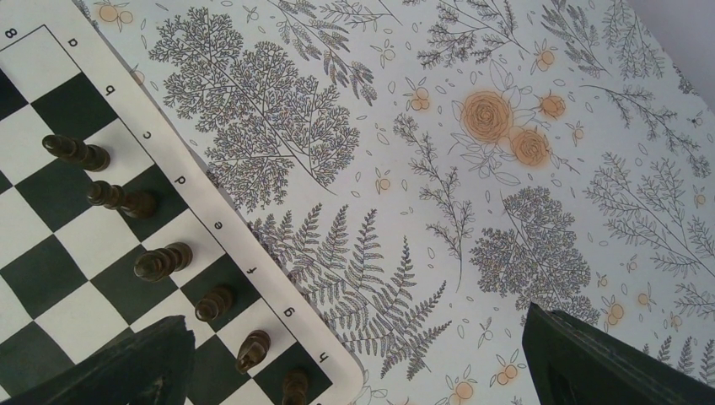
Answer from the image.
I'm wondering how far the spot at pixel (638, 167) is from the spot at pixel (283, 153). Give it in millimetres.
Roughly 275 millimetres in a straight line.
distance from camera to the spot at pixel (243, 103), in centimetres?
The camera is 24.4 centimetres from the spot at pixel (243, 103).
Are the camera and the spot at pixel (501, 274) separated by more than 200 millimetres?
yes
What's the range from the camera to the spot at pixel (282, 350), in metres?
It's about 0.237 metres away.
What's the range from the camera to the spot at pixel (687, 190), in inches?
The depth is 11.3 inches.
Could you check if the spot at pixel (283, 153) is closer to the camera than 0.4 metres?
yes
